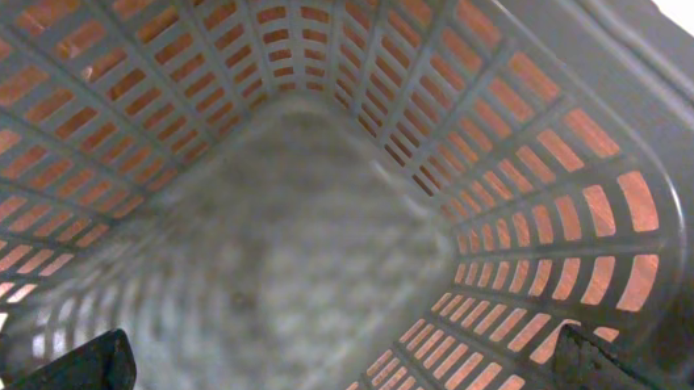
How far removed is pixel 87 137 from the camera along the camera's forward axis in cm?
26.7

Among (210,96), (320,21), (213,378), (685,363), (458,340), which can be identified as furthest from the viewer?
(213,378)

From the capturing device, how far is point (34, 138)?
9.36 inches

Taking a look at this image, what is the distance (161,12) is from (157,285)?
0.766 ft

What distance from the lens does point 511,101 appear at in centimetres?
20.8

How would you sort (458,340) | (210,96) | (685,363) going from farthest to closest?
1. (210,96)
2. (458,340)
3. (685,363)

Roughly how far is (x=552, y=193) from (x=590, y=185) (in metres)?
0.030

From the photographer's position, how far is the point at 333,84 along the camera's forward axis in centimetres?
37.9

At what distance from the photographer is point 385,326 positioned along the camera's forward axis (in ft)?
1.212

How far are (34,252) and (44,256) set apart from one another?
0.013 meters

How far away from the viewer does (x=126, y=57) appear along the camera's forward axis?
24.3 centimetres

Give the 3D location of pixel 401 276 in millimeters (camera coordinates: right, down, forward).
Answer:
(48, 73, 379)

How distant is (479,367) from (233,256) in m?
0.232

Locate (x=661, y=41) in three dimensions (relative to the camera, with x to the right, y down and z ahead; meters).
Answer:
(0.104, -0.051, 0.141)

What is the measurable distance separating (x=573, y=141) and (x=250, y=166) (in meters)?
0.278

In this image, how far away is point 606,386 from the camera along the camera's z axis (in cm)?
7.6

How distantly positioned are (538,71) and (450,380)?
0.547 ft

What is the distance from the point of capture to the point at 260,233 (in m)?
0.383

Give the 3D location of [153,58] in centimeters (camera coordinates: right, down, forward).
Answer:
(-11.7, -8.3, 25.8)

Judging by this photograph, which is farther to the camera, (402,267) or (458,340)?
(402,267)

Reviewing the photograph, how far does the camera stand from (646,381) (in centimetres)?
7.0

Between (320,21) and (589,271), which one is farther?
(320,21)

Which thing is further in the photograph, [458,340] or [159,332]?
[159,332]
